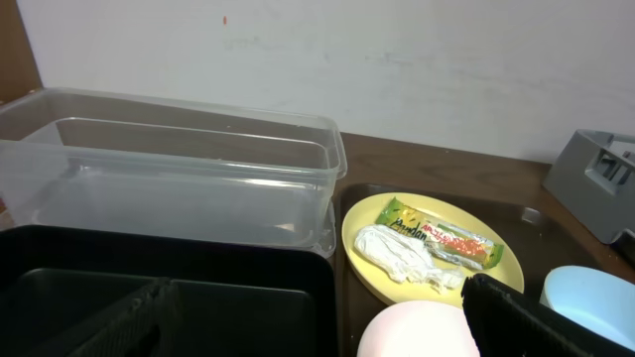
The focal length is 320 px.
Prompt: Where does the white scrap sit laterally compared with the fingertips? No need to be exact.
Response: 80 mm right

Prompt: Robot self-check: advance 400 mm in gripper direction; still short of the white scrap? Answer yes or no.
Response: no

